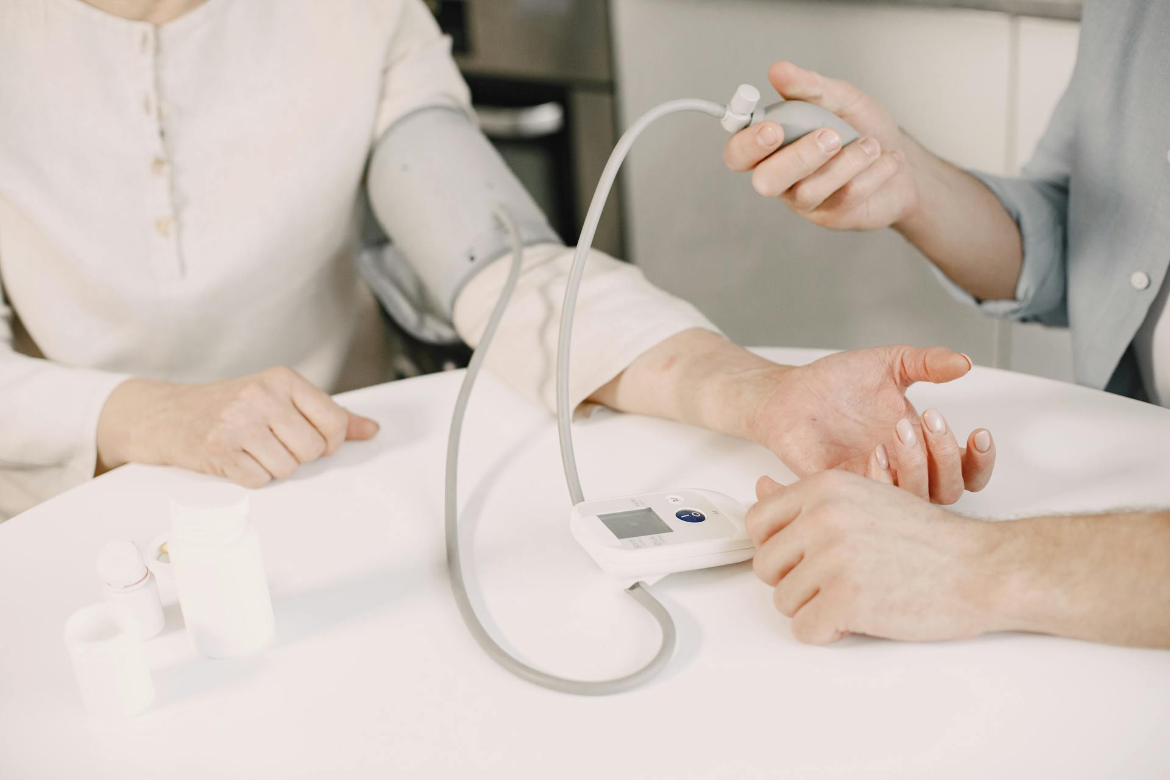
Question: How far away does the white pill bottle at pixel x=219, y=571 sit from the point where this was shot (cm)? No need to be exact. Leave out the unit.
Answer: 85

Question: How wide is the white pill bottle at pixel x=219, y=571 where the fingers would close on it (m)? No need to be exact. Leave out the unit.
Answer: 0.05

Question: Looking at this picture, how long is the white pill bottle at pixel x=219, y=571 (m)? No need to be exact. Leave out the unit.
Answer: 0.09

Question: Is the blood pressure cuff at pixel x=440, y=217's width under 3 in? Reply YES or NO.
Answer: NO.

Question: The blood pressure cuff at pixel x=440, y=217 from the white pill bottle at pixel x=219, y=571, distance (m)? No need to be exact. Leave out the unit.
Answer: 0.48

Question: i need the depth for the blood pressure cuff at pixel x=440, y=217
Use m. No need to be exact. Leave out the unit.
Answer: 1.26

